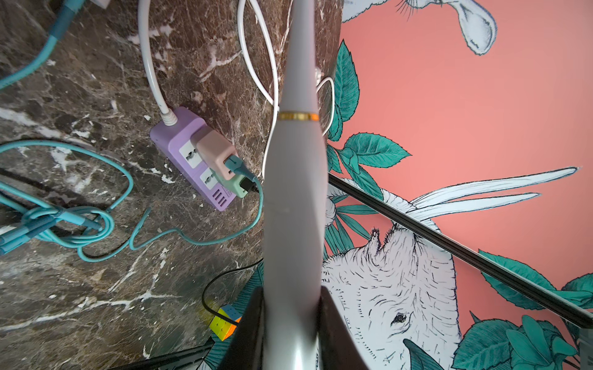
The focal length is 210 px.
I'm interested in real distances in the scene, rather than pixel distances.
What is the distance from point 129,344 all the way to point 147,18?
43.9 centimetres

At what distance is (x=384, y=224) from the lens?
867 millimetres

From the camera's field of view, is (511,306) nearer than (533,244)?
No

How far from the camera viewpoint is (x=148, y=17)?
16.5 cm

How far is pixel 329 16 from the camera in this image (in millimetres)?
402

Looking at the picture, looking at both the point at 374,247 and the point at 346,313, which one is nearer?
the point at 346,313

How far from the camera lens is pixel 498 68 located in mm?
391

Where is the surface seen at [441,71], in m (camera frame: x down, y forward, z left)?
(-0.218, 0.446, -0.323)

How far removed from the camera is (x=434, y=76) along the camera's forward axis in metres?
0.46

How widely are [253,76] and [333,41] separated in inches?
10.37

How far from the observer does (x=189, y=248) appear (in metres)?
0.36

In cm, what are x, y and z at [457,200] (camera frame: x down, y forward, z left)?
(6.4, 66.3, -53.1)

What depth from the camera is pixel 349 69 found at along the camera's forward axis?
22.20 inches

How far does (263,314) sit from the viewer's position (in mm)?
77

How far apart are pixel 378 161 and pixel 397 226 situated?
0.965 feet

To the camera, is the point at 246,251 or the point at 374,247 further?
the point at 374,247

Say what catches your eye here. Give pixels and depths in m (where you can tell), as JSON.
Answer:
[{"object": "white toothbrush", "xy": [294, 192]}, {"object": "purple power strip", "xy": [170, 137], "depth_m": 0.208}]

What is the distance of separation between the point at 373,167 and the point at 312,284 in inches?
30.28
